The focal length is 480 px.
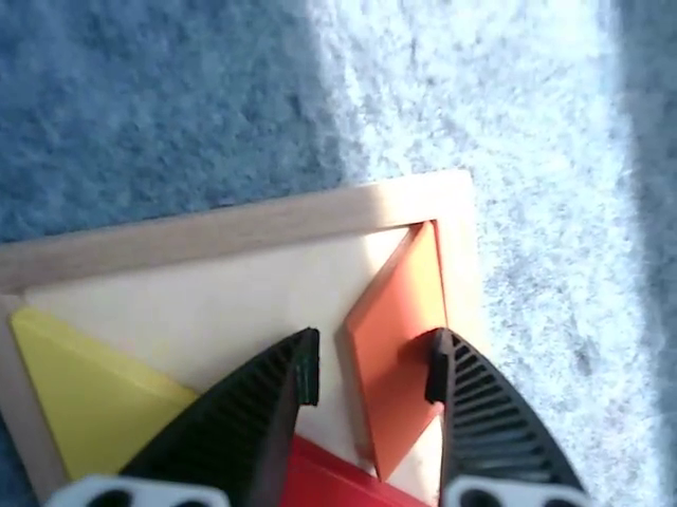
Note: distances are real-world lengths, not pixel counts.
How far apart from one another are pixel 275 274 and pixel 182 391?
39 millimetres

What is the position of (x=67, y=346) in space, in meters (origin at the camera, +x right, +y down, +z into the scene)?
(-0.066, 0.022, 0.112)

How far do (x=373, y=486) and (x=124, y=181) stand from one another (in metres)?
0.106

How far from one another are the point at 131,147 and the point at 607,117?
12.0 cm

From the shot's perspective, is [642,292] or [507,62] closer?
[507,62]

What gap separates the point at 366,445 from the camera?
0.454 ft

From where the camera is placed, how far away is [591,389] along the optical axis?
14.7 cm

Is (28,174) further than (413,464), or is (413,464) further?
(413,464)

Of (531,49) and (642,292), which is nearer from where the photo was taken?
(531,49)

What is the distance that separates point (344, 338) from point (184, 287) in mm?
43

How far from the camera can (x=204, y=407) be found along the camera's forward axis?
0.092m

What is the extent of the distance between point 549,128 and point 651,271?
0.179 ft

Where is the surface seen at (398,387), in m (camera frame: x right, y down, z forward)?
(0.013, 0.036, 0.130)

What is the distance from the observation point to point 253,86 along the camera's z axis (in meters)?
0.112

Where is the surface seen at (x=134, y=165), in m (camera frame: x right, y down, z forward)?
(-0.051, -0.021, 0.113)

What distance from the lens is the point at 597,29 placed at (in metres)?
0.120

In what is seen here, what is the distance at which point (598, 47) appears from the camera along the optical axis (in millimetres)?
121

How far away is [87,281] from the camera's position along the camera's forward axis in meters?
0.115

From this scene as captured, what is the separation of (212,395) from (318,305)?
39 millimetres

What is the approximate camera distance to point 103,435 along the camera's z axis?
4.65 inches

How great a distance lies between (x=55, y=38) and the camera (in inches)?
4.07
